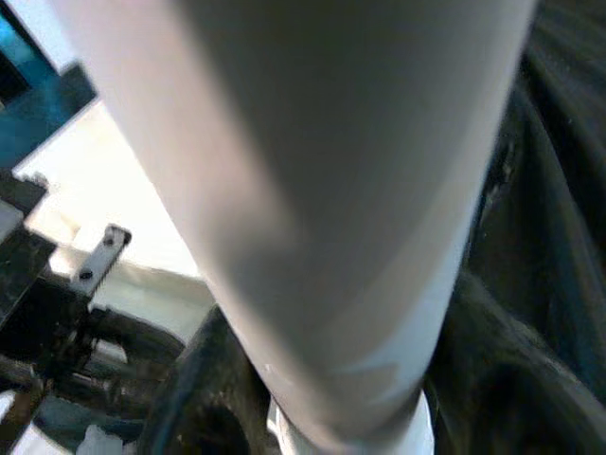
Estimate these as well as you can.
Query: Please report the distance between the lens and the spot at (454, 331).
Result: 0.063 metres
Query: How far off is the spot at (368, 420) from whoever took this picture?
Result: 0.064 metres
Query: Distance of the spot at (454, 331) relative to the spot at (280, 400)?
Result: 0.031 metres
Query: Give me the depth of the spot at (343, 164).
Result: 0.047 metres
